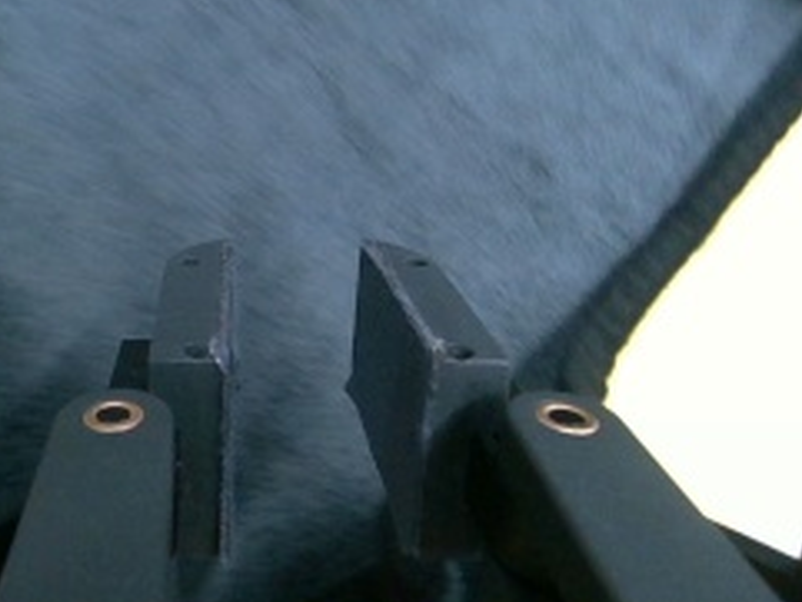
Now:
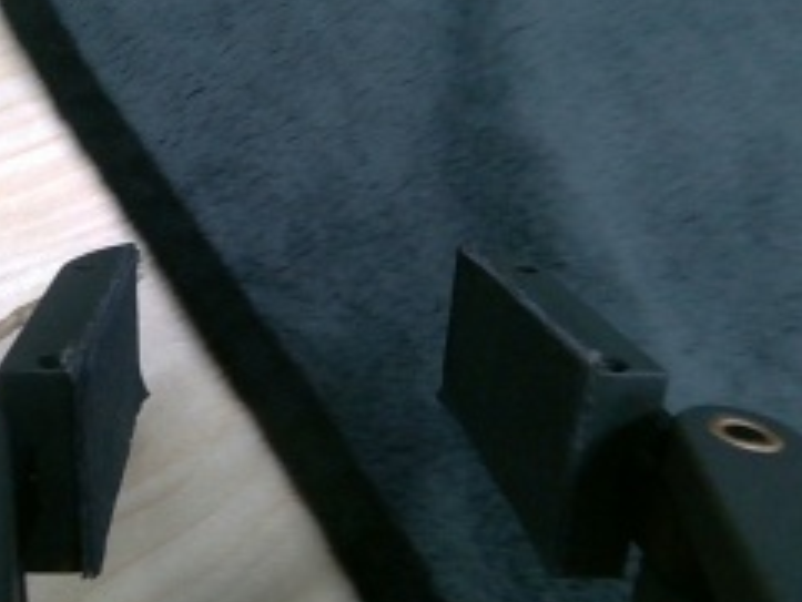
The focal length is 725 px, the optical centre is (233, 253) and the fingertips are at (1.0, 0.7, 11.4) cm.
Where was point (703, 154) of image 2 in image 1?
[192, 226]
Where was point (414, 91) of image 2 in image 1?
out of view
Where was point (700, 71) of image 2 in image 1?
[192, 134]
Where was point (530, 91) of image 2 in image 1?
[11, 206]
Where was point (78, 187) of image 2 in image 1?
out of view
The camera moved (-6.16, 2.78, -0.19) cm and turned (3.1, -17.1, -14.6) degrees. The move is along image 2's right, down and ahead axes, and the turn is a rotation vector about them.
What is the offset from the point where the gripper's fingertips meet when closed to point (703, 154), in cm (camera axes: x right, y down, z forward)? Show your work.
Match in image 1: (192, 226)
Lens distortion: small
Without the rotation = (192, 226) rotated by (-3.1, 17.1, 14.6) degrees = (413, 283)
Parallax in x = 413 − 703 = -290 px
Pixels from centre = 413 − 233 = 180 px
Depth = (focal length × move right − pixels from centre × move ahead) ÷ parallax = (725 × (-6.16) − 180 × (-0.19)) ÷ (-290) = (-4466 − (-34.2)) ÷ (-290) = -4431.8 ÷ (-290) = 15.3 cm
Right of the camera = (x − centre x) × depth ÷ focal length = (703 − 233) × 15.3 ÷ 725 = 9.9 cm
Down from the camera = (y − centre y) × depth ÷ focal length = (154 − 253) × 15.3 ÷ 725 = -2.1 cm
From the fingertips = (right, down, depth) − fingertips = (9.9, -2.1, 15.3) − (1.0, 0.7, 11.4) = (8.9, -2.8, 3.9) cm
Between the fingers? no
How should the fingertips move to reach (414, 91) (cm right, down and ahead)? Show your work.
Match in image 1: out of view, so can't triangulate
Depth ≈ 15.4 cm
Right of the camera = (x − centre x) × depth ÷ focal length = (414 − 233) × 15.4 ÷ 725 = 3.8 cm
Down from the camera = (y − centre y) × depth ÷ focal length = (91 − 253) × 15.4 ÷ 725 = -3.4 cm
From the fingertips = (right, down, depth) − fingertips = (3.8, -3.4, 15.4) − (1.0, 0.7, 11.4) = (2.8, -4.1, 4.0) cm
Between the fingers? no
